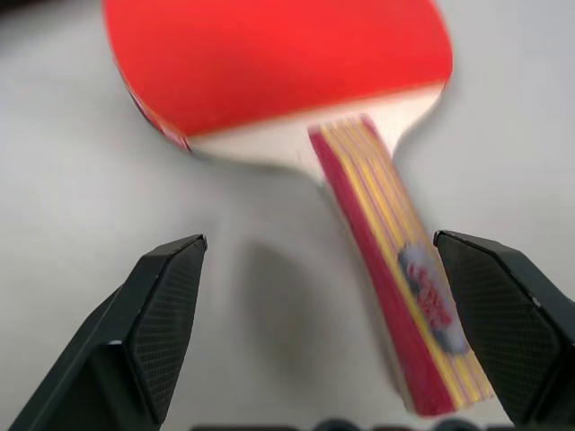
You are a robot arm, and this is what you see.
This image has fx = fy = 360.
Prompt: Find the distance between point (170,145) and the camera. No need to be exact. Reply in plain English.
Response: It's 13 cm away.

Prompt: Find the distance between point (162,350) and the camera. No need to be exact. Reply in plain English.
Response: It's 7 cm away.

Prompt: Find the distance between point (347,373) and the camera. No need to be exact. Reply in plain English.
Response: It's 12 cm away.

